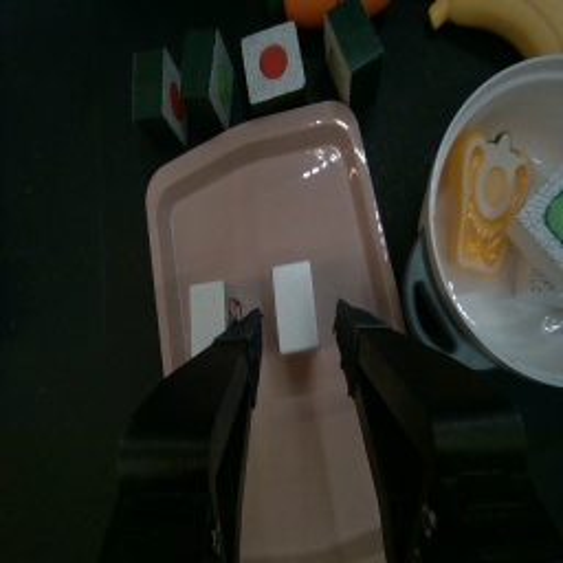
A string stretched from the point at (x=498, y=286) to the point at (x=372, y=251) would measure 6.3 cm.
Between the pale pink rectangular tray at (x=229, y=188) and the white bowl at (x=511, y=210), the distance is 15.0 cm.
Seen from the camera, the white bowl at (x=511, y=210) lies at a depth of 16.2 cm.
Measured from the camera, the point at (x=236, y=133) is 20.7 cm away.
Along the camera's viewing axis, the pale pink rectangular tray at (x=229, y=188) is 21.2 cm out.
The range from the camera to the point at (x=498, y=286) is 17.1 cm.
